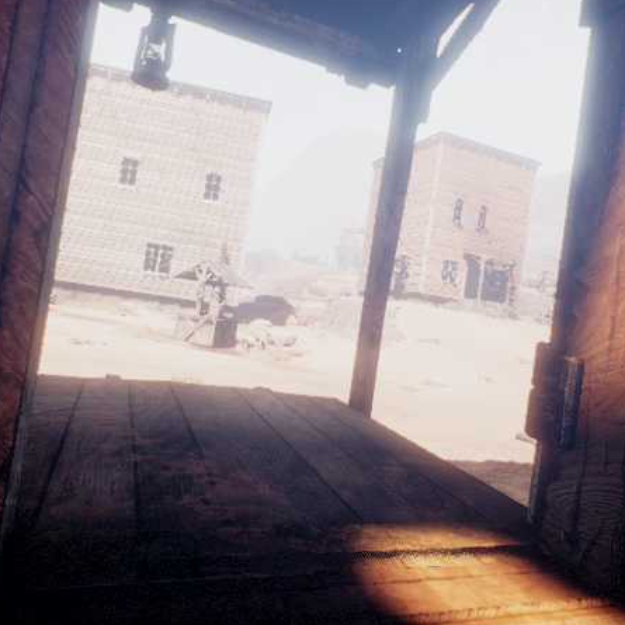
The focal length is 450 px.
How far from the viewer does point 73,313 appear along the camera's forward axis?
14927 millimetres

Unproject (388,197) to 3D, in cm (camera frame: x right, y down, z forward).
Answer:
(52, -82, 317)

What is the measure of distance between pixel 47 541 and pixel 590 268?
64.8 inches

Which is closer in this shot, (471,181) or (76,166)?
(76,166)

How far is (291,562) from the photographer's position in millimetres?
1177

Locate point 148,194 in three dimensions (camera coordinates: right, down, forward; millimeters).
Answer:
(-7914, -5681, 20557)

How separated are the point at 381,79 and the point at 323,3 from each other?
26.5 inches

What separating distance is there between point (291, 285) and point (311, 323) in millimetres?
34055

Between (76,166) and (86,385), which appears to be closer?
(86,385)

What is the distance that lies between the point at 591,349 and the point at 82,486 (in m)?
1.59

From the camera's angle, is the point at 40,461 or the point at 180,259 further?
the point at 180,259

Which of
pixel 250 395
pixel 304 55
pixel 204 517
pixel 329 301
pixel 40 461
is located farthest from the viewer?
pixel 329 301

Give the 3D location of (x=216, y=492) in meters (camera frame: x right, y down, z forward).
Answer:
(-0.32, 0.58, 1.47)

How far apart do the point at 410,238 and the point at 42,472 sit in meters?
30.5

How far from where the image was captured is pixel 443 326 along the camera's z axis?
65.2 ft

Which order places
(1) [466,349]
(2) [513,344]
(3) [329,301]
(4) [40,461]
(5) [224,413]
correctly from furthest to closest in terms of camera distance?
(3) [329,301]
(2) [513,344]
(1) [466,349]
(5) [224,413]
(4) [40,461]

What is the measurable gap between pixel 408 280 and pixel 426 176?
692cm

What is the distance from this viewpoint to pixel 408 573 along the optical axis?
1262mm

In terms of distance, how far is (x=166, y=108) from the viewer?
20499 millimetres

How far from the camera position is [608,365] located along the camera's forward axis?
1.38 metres

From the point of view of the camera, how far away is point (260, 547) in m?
1.15

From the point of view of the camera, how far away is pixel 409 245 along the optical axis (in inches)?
1204

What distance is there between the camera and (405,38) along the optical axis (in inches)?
124
